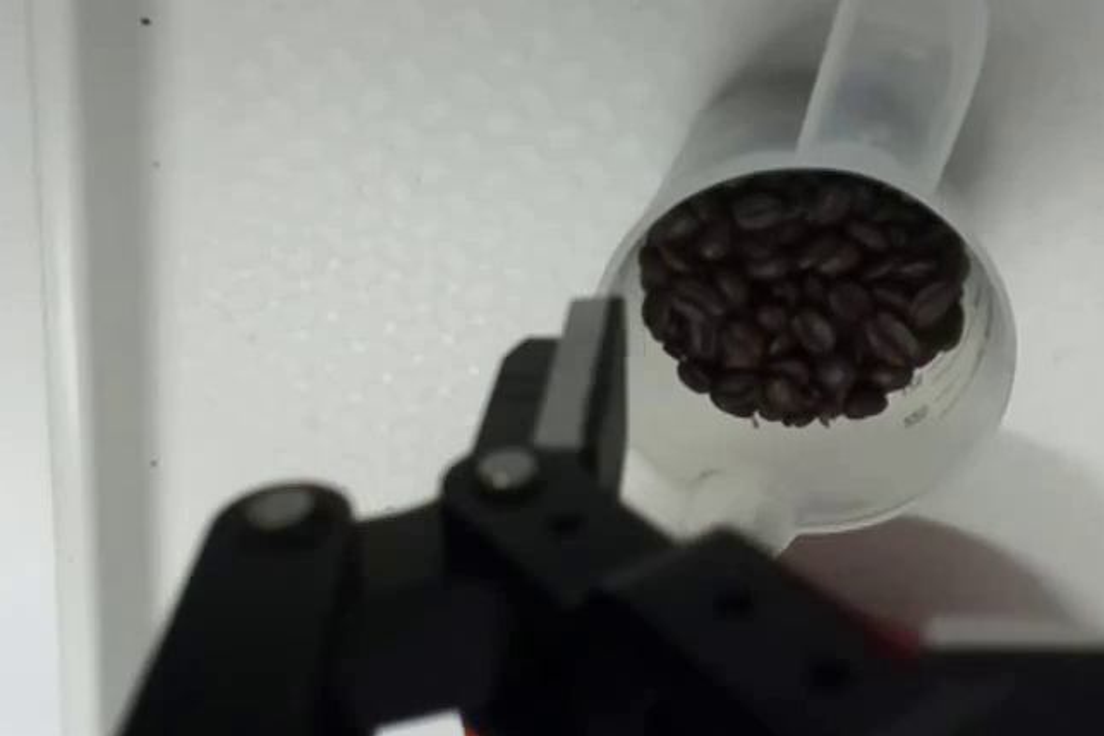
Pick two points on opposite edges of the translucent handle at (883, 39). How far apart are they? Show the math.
Actual size ≈ 3.8 cm
Endpoints: (832, 24), (979, 67)
Apparent size = √((979 - 832)² + (67 - 24)²) = 153 px
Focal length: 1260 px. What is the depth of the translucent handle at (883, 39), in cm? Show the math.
Distance = focal length × actual size / apparent size = 1260 × 3.8 / 153 = 31.3 cm
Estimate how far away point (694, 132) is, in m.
0.321
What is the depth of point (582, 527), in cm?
10.7
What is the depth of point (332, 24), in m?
0.319
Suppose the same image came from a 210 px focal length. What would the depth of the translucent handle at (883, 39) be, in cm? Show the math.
Distance = focal length × actual size / apparent size = 210 × 3.8 / 153 = 5.2 cm
